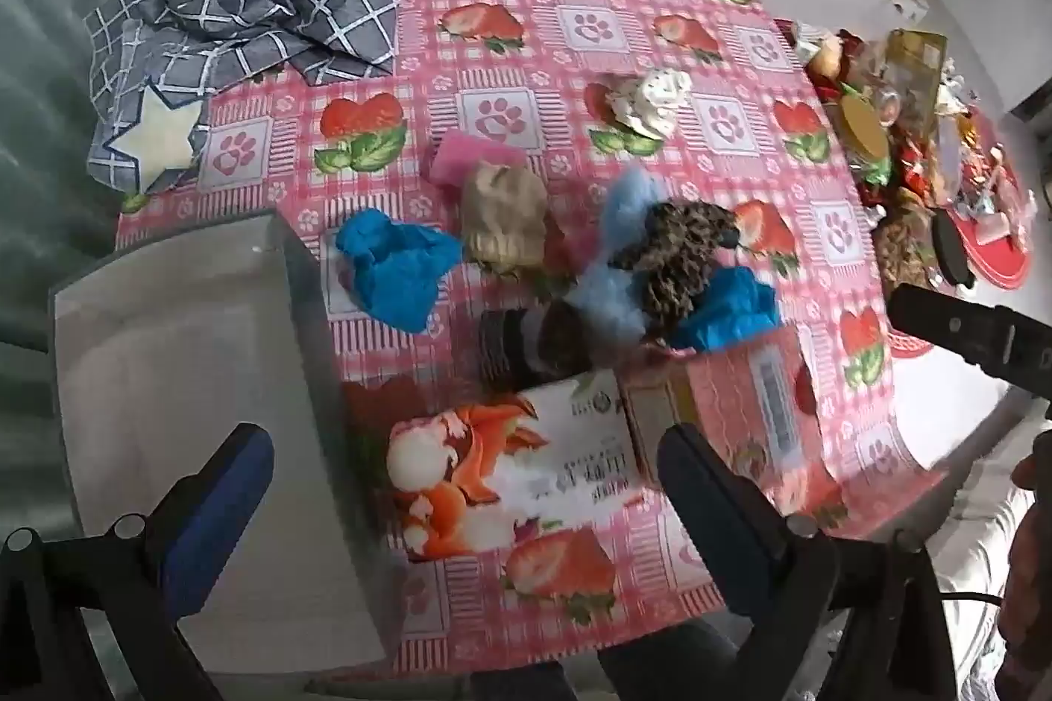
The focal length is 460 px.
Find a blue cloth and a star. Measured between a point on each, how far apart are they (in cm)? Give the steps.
Blue cloth: at (398, 261), depth ≈ 29.8 cm
Star: at (153, 140), depth ≈ 34.9 cm
Difference across the image ≈ 28.5 cm
Depth difference = 34.9 − 29.8 = 5.1 cm
Total distance = √(difference across the image² + depth difference²) = √(28.5² + 5.1²) = 29.0 cm
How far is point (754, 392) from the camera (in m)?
0.185
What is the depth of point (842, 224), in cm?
37.4
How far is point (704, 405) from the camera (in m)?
0.185
